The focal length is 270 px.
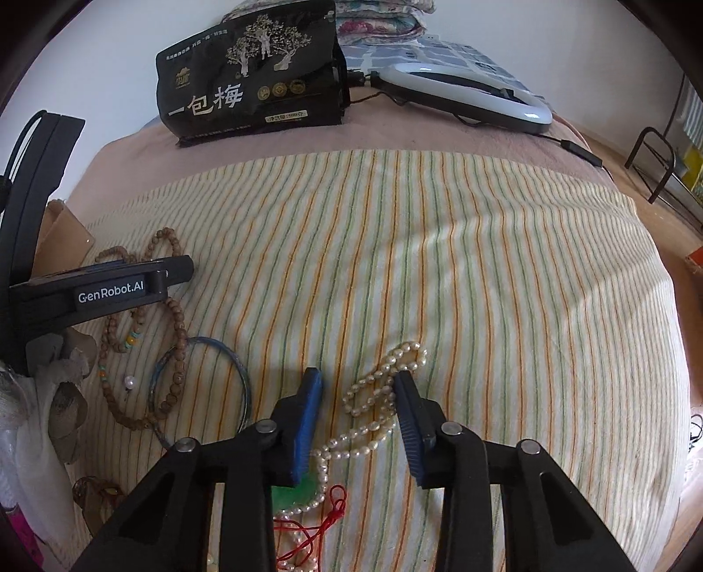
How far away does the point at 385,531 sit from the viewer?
8.8 centimetres

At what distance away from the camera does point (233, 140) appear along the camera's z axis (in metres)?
0.240

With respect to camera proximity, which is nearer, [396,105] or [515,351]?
[515,351]

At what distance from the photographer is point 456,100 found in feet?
0.679

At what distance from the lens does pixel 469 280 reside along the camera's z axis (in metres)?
0.136

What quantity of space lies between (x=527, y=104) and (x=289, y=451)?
1.467 feet

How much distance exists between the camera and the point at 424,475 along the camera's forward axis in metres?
0.064

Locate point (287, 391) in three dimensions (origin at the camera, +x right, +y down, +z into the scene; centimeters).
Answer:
(-3.1, 3.9, 11.9)

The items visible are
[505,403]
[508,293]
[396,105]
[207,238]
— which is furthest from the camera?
[396,105]

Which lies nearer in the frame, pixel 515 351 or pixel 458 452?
pixel 458 452

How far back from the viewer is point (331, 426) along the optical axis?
0.111m

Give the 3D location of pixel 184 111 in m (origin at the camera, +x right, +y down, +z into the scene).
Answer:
(-0.203, -0.232, 0.212)

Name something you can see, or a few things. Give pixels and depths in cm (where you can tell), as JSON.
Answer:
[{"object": "white pearl necklace", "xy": [377, 396]}, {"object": "blue bangle", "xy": [242, 373]}, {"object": "green pendant", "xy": [289, 495], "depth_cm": 9.6}, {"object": "ring light", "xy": [465, 92]}]

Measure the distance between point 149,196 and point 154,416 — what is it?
22.8 cm

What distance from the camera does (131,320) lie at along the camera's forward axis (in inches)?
5.60

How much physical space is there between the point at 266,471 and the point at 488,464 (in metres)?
0.063

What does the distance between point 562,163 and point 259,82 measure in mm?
333

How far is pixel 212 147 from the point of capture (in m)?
0.240
